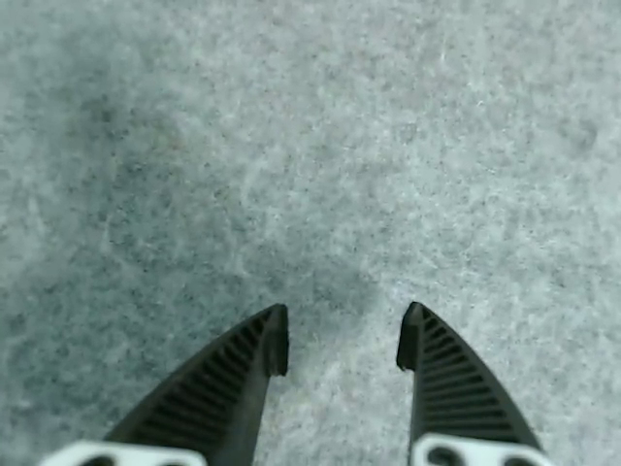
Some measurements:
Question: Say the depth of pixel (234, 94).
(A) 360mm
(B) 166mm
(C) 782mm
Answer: (B)

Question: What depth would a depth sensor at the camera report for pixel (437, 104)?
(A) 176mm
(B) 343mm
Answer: (A)

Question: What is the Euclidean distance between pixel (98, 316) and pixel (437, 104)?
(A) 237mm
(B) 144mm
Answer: (B)

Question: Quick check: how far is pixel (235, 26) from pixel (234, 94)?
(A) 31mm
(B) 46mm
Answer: (A)

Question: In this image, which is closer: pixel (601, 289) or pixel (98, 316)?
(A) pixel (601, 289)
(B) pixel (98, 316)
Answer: (B)

